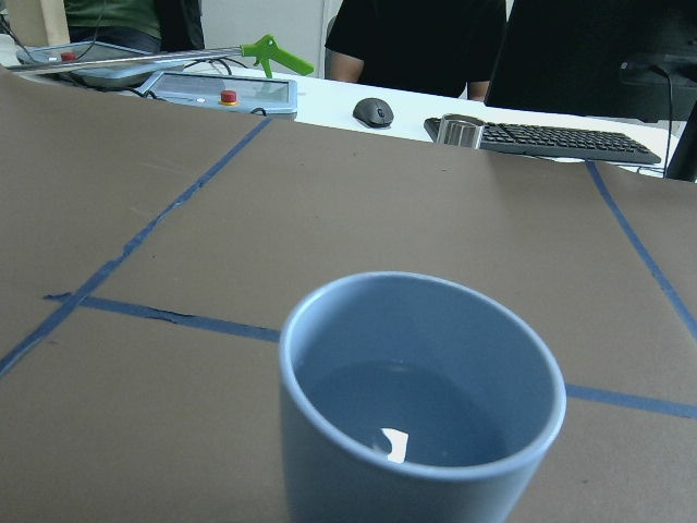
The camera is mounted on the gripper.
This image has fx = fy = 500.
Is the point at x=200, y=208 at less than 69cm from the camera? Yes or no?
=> Yes
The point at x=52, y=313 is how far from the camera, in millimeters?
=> Maybe 293mm.
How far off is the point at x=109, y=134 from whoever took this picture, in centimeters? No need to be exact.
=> It's 54cm away.
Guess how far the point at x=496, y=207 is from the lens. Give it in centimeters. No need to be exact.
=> It's roughly 48cm from the lens.
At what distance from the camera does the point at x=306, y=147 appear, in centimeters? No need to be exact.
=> The camera is 57cm from the point at x=306, y=147.
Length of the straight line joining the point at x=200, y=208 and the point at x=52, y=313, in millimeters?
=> Just about 156mm.
